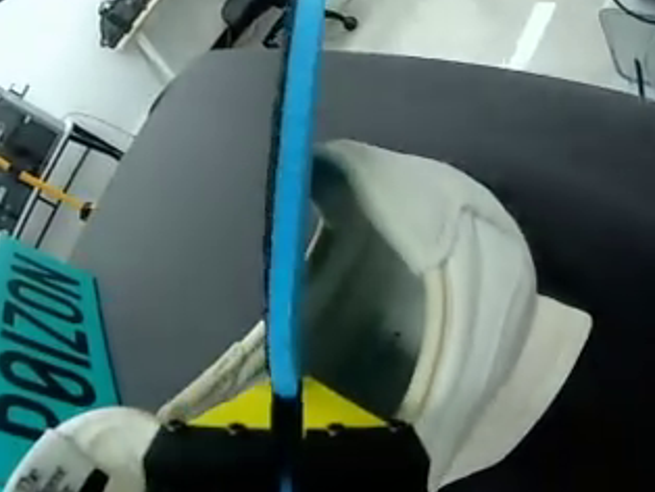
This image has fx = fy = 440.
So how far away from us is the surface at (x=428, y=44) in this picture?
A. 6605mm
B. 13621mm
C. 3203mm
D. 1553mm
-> D
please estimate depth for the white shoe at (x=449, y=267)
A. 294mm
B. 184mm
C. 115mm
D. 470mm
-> C
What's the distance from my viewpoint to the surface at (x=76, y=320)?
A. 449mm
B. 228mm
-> A
